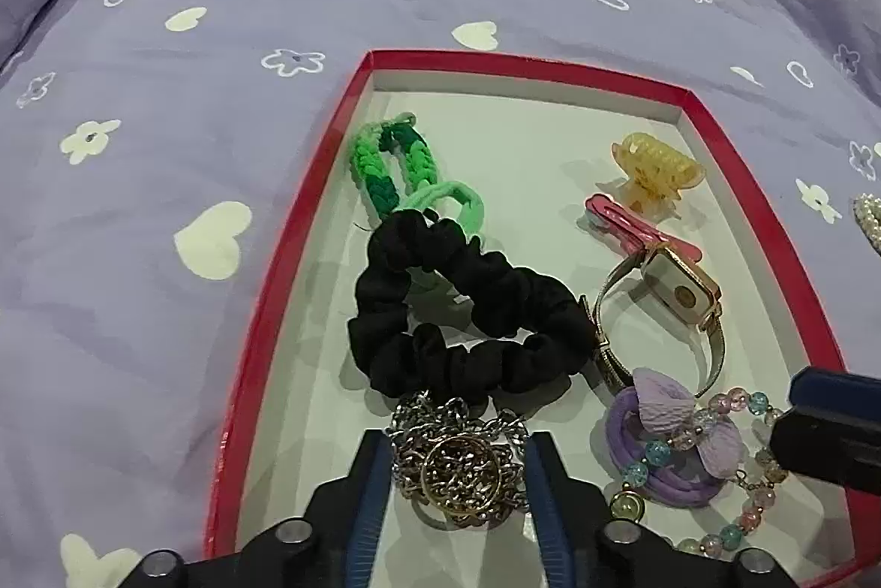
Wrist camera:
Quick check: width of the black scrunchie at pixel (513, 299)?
About 4.8 centimetres

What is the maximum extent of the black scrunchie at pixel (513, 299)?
About 8.0 centimetres

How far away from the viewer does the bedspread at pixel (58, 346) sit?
About 13.4 centimetres

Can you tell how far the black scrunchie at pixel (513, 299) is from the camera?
About 15.4 centimetres

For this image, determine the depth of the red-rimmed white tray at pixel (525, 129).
About 24.4 centimetres

